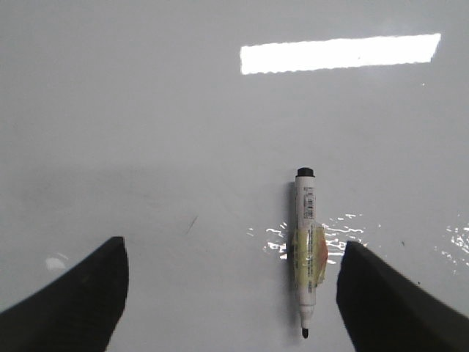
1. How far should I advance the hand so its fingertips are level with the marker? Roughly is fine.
Around 0.14 m to go.
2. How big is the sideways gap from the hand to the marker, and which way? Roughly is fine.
0.06 m right or so.
